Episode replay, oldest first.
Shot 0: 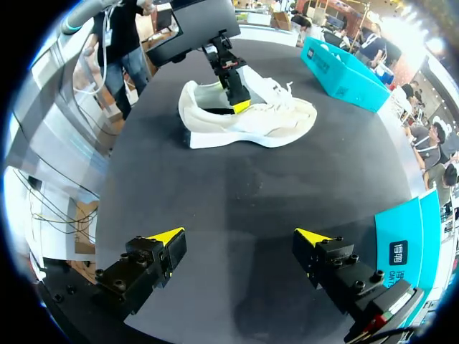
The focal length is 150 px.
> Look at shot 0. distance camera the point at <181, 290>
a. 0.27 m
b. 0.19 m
b. 0.19 m
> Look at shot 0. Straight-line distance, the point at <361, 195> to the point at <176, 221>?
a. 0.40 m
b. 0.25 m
a. 0.40 m
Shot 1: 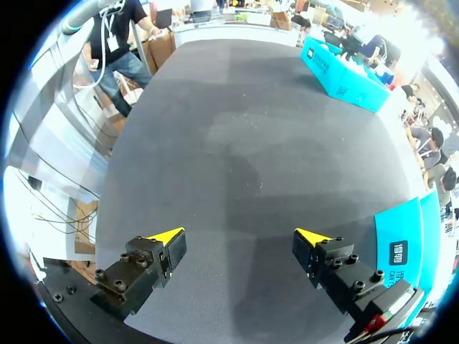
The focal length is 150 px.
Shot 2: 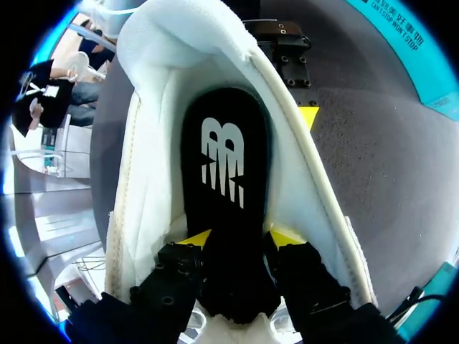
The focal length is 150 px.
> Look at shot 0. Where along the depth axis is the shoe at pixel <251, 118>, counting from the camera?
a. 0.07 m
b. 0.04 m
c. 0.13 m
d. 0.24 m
d. 0.24 m
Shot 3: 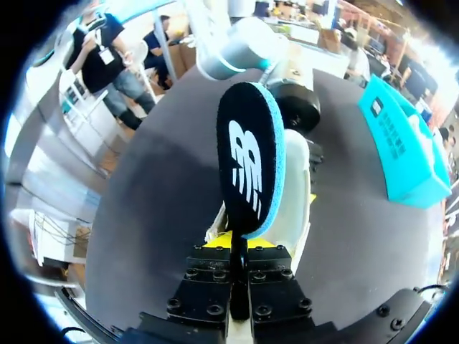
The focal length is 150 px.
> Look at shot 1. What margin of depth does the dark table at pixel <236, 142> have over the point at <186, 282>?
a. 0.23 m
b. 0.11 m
b. 0.11 m
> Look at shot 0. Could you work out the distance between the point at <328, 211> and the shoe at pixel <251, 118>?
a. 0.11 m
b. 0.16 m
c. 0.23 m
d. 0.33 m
c. 0.23 m
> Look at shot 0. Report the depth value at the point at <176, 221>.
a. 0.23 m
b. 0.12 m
a. 0.23 m
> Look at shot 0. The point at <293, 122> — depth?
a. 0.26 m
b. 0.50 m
a. 0.26 m
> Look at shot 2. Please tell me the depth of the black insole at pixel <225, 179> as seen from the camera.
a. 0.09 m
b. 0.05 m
a. 0.09 m
